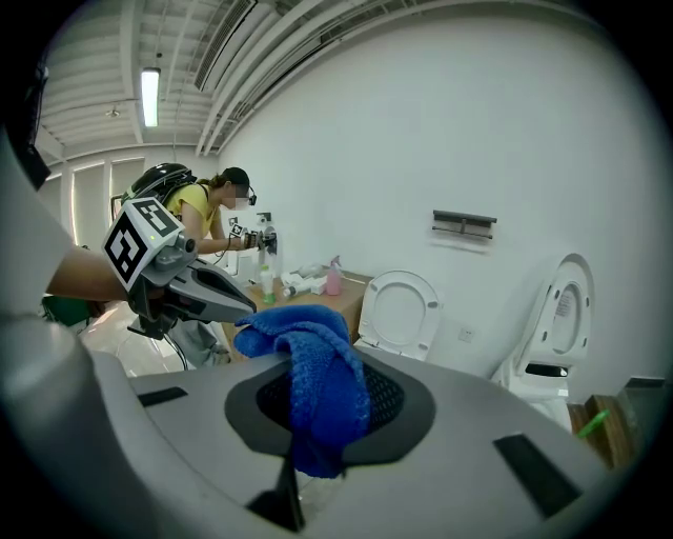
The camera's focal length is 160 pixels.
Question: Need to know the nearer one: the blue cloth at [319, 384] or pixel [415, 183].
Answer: blue cloth at [319, 384]

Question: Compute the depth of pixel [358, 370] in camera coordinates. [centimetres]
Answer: 8

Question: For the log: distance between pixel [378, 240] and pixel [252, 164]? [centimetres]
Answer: 196

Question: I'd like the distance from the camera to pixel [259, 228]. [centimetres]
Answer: 192

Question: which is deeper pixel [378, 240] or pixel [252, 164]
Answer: pixel [252, 164]

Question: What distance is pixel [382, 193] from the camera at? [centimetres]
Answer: 89

